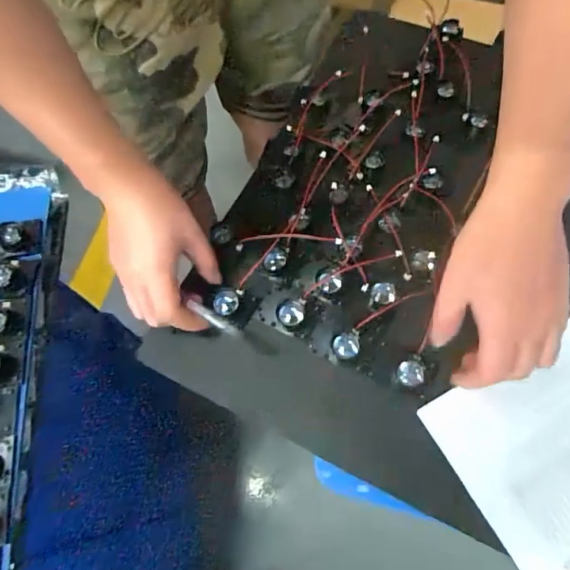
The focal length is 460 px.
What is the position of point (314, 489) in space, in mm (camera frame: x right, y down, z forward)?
(67, 432, 989)

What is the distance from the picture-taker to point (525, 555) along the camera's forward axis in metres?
0.325

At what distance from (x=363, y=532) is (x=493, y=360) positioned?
2.489 feet

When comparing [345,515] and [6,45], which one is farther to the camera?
[345,515]

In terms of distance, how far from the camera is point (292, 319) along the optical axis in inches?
15.78

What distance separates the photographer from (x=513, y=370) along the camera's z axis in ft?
0.998

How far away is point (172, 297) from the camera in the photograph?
0.367 metres

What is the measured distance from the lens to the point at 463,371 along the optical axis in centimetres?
32.9

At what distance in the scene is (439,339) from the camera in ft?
1.095

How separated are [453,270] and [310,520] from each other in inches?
31.80

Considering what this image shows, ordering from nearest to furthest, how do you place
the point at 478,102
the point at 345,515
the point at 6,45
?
the point at 6,45
the point at 478,102
the point at 345,515

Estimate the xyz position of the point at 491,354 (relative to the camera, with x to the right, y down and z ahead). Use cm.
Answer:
(13.7, 4.5, 29.8)

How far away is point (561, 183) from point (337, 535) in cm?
86.3

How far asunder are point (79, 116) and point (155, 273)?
0.421 ft

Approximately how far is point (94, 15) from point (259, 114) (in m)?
0.247

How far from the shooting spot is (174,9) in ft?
1.462

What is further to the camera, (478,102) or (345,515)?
(345,515)

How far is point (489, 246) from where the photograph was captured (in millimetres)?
288

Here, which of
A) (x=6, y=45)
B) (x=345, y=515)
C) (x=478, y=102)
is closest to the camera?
(x=6, y=45)

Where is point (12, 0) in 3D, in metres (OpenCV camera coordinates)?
(-0.180, -0.189, 0.306)

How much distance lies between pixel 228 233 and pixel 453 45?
0.321 metres

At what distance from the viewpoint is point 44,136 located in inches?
13.47
